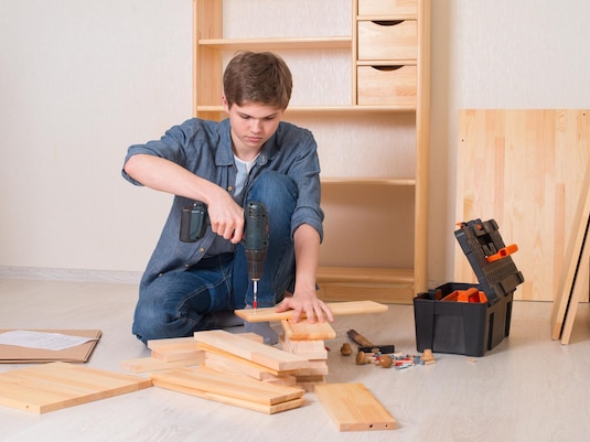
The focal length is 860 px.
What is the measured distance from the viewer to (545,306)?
3.74 meters

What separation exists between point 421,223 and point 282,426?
6.34 feet

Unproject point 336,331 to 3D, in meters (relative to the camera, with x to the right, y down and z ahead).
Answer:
(0.16, 0.41, 3.18)

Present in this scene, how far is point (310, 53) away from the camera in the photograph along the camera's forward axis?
4250 millimetres

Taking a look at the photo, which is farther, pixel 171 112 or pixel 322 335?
pixel 171 112

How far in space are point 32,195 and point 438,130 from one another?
221cm

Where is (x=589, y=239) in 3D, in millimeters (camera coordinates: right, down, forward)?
(1062, 68, 3089)

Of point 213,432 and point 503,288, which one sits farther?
point 503,288

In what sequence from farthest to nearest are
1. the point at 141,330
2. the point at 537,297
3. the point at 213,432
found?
the point at 537,297
the point at 141,330
the point at 213,432

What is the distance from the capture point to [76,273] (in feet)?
15.1

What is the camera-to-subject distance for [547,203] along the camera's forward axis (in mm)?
3893

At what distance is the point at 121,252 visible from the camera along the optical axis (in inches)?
179

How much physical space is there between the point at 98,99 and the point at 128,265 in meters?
0.89

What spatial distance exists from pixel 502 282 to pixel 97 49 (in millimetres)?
2574

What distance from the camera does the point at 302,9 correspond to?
4223mm

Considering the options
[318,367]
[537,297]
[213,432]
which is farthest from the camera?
[537,297]

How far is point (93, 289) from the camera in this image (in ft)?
14.0

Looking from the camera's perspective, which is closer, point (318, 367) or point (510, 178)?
point (318, 367)

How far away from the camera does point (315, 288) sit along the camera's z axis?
290cm

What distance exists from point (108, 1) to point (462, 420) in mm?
3174

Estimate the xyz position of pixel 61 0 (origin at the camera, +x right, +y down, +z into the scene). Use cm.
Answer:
(-123, -116, 451)

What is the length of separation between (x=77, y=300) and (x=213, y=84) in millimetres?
1232

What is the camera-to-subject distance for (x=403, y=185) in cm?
417
